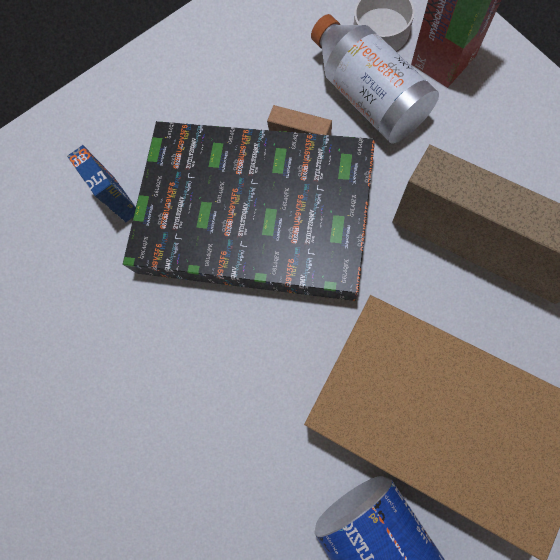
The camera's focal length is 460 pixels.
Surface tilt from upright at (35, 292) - 90°
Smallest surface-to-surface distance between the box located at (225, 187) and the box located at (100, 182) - 1.1 centimeters
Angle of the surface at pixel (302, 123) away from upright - 89°
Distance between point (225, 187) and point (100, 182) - 11.4 centimeters
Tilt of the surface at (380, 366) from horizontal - 0°
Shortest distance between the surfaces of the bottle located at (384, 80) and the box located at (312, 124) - 2.7 centimeters
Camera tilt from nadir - 15°
